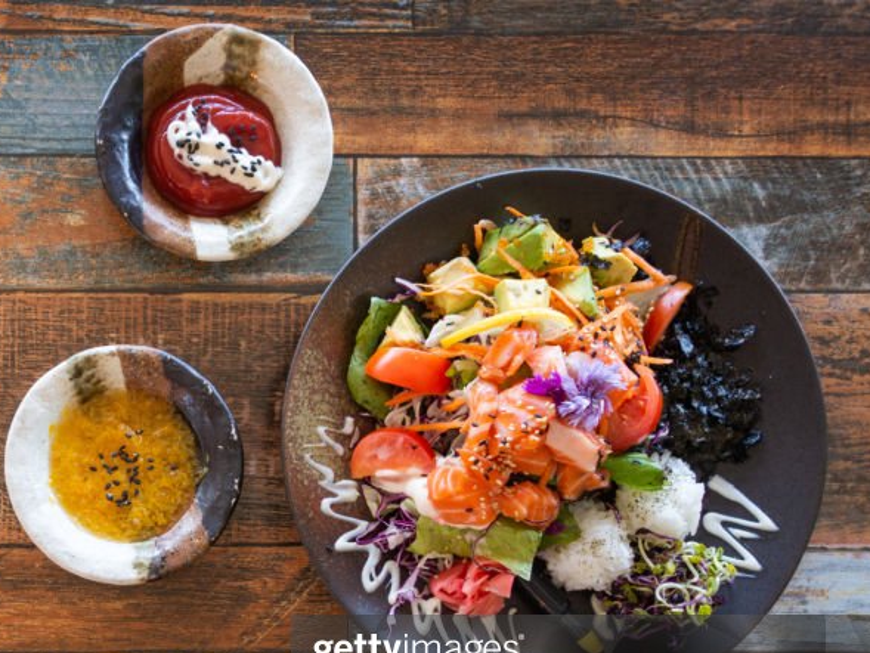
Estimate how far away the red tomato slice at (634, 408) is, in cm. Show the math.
Endpoints: (655, 378), (611, 449)
True size ~ 3.3 cm
Size in the image = sqrt((655 - 611)**2 + (449 - 378)**2) = 84 px
Focal length ~ 1970 px
Distance = focal length * true size / size in the image = 1970 * 3.3 / 84 = 77.4 cm
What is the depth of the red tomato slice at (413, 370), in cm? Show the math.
Endpoints: (366, 363), (450, 382)
True size ~ 3.5 cm
Size in the image = sqrt((450 - 366)**2 + (382 - 363)**2) = 86 px
Distance = focal length * true size / size in the image = 1970 * 3.5 / 86 = 80.2 cm
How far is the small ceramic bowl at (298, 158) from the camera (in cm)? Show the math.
Endpoints: (95, 143), (335, 143)
True size ~ 10.2 cm
Size in the image = 335 - 95 = 240 px
Distance = focal length * true size / size in the image = 1970 * 10.2 / 240 = 83.7 cm
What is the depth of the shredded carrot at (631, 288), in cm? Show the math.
Endpoints: (598, 294), (663, 283)
True size ~ 2.7 cm
Size in the image = sqrt((663 - 598)**2 + (294 - 283)**2) = 66 px
Distance = focal length * true size / size in the image = 1970 * 2.7 / 66 = 80.6 cm
